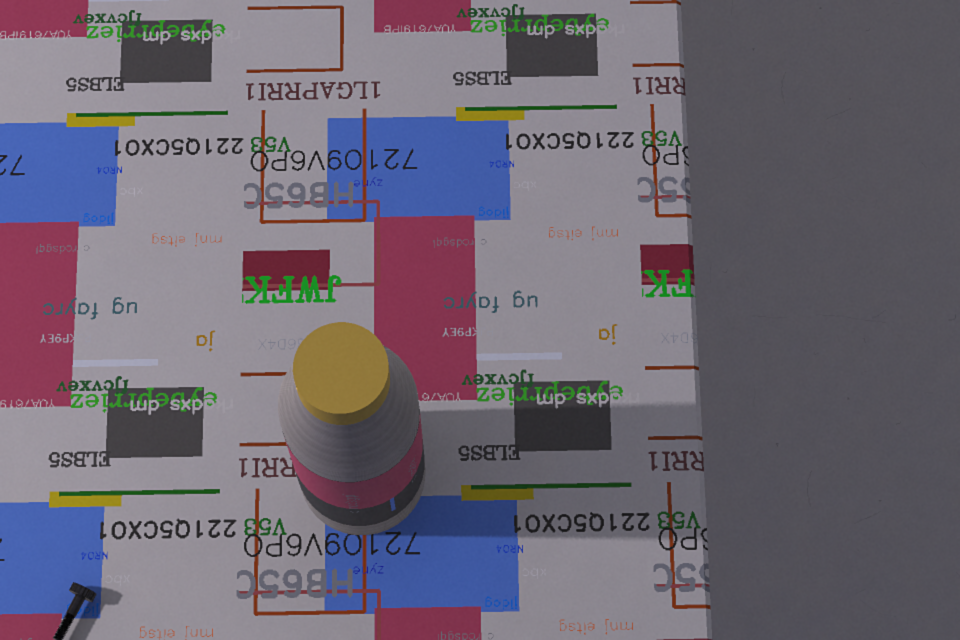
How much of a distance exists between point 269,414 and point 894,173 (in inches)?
31.90

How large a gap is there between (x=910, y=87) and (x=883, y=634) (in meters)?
0.388

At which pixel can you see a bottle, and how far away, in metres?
(353, 429), 0.709 metres

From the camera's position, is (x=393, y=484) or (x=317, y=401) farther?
(x=393, y=484)

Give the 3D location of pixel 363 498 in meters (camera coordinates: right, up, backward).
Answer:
(-0.040, -0.061, -0.761)

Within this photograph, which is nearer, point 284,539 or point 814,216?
point 284,539

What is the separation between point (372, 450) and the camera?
720 millimetres

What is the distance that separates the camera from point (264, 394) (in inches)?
32.69

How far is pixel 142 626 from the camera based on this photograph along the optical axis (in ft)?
2.634

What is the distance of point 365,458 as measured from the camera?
2.368 ft

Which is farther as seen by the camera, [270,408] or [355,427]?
[270,408]

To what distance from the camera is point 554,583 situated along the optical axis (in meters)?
0.808

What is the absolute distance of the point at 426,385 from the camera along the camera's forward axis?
83.1 centimetres

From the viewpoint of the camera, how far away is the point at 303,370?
0.695m

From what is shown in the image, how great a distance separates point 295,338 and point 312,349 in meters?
0.142

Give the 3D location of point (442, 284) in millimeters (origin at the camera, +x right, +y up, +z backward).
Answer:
(-14, 13, -844)

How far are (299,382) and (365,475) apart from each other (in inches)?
2.12

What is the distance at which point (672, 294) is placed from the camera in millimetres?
843
